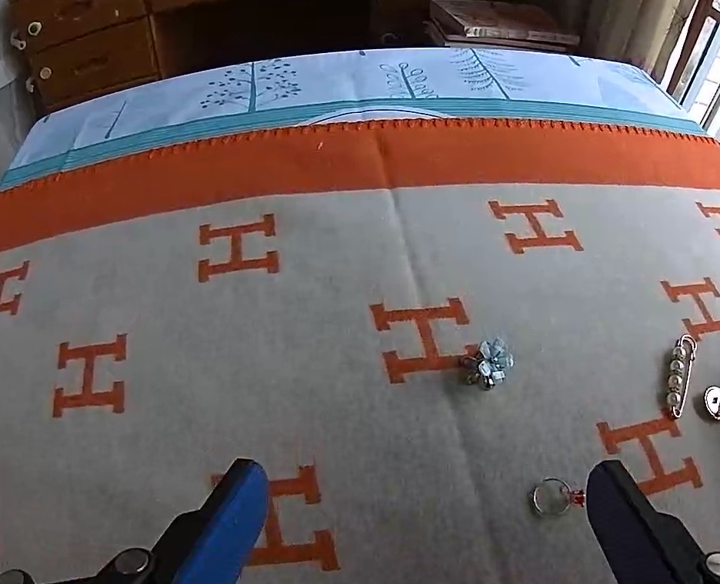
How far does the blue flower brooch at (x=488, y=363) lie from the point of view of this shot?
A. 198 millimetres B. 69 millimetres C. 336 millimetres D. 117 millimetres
A.
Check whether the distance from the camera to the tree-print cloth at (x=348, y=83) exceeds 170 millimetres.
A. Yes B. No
A.
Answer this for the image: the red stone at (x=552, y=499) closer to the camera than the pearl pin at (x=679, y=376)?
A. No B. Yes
B.
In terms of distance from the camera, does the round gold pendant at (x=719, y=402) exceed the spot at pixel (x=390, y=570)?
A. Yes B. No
A.
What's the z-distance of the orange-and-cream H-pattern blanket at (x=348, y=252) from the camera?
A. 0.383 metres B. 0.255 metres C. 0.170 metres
B.
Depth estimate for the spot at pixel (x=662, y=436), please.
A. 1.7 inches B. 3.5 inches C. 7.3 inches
C.
